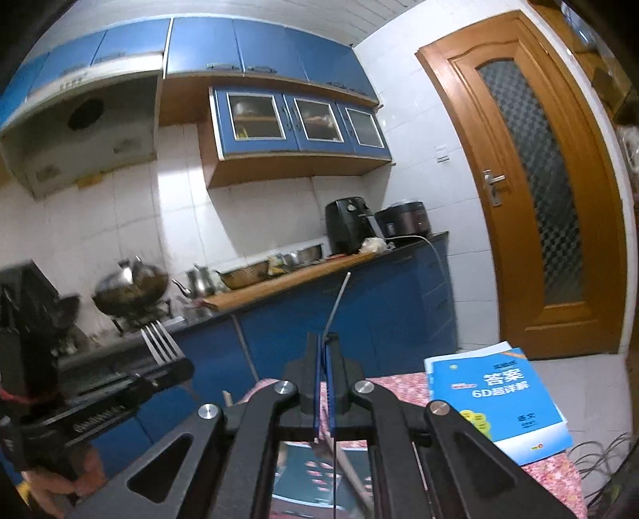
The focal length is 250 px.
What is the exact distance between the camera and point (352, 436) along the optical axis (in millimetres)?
68

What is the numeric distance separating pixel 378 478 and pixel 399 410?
25 mm

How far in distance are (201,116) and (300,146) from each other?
551 millimetres

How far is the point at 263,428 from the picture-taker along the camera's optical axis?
0.197 ft

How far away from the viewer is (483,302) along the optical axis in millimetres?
1202

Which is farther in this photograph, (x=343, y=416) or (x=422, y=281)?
(x=422, y=281)

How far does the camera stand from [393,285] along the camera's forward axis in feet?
3.26

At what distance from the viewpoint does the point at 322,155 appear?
3.568ft

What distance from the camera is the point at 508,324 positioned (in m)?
1.00

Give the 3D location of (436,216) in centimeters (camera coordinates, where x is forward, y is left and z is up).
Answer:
(131.6, -69.4, 36.6)

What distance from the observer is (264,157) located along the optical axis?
3.034 feet

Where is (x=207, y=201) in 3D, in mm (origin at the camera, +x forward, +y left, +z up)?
(1044, 538, 367)

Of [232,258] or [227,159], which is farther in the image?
[232,258]

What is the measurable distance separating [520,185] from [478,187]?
0.26 metres

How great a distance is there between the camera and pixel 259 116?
89.5 centimetres

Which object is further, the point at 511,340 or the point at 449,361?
the point at 511,340

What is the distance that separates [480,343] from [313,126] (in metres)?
1.57
